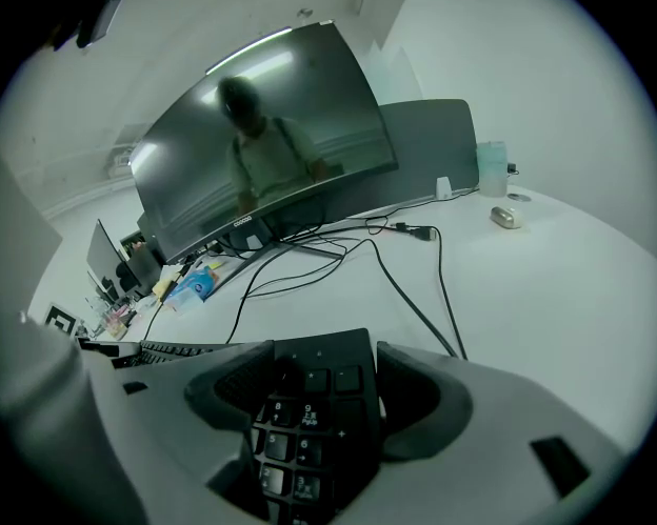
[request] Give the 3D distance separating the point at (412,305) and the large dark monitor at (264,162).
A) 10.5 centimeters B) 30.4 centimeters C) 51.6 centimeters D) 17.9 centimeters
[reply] B
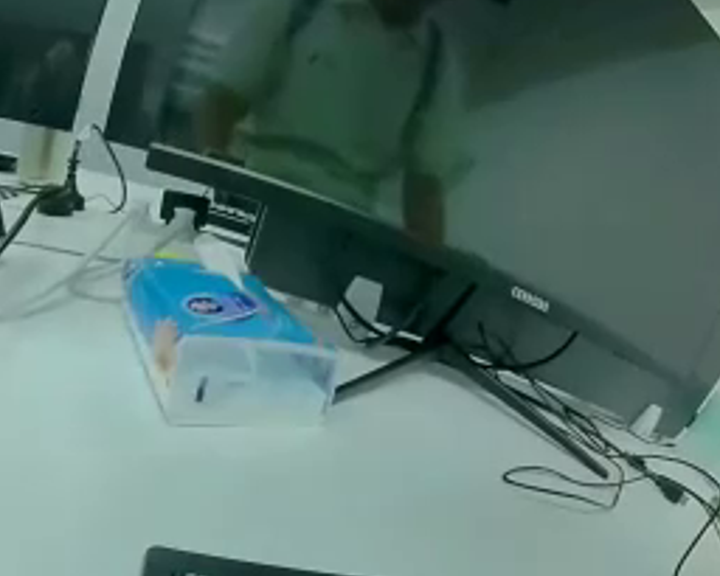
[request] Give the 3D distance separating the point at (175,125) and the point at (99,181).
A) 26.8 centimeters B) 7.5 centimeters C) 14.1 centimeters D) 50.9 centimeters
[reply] D
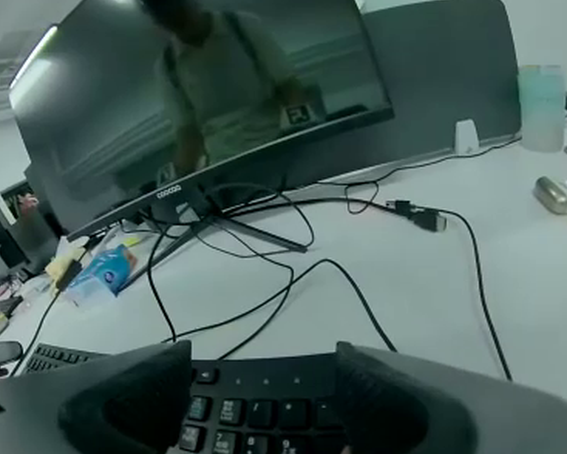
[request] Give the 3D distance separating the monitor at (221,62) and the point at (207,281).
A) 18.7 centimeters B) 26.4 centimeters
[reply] B
